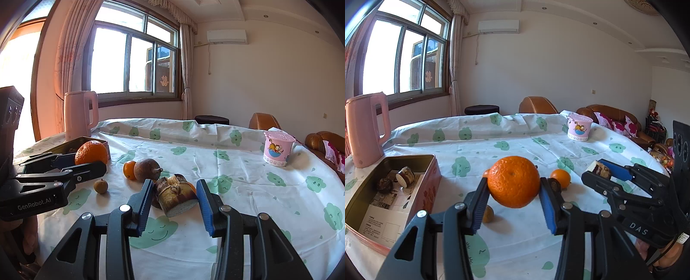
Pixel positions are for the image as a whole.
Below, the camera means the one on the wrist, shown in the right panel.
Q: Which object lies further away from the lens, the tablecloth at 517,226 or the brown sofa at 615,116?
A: The brown sofa
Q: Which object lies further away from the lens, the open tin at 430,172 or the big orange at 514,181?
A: The open tin
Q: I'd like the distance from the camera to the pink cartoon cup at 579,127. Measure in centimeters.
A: 42.7 cm
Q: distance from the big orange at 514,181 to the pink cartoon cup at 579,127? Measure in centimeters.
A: 41.6 cm
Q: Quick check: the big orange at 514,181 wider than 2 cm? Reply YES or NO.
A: YES
